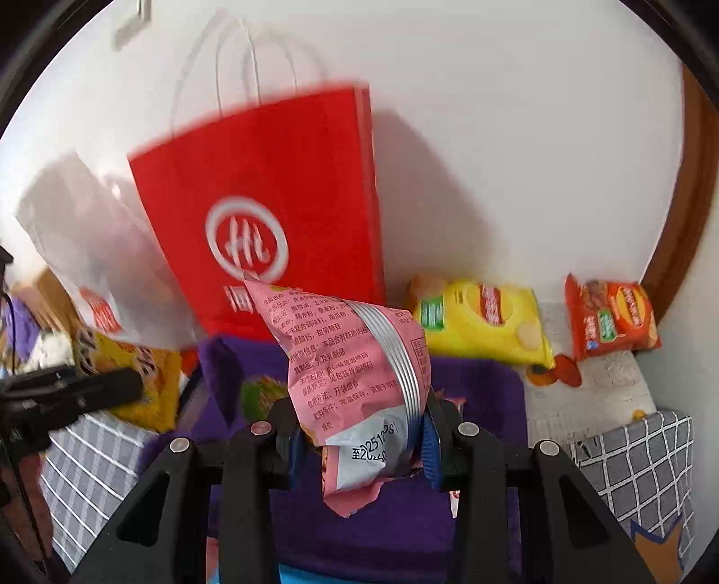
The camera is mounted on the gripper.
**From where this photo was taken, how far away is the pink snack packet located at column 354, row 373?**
Estimated at 9 cm.

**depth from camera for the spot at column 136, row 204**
It's about 27 cm away.

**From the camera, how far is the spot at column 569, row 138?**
Maybe 21 cm.

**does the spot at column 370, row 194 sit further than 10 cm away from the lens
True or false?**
true

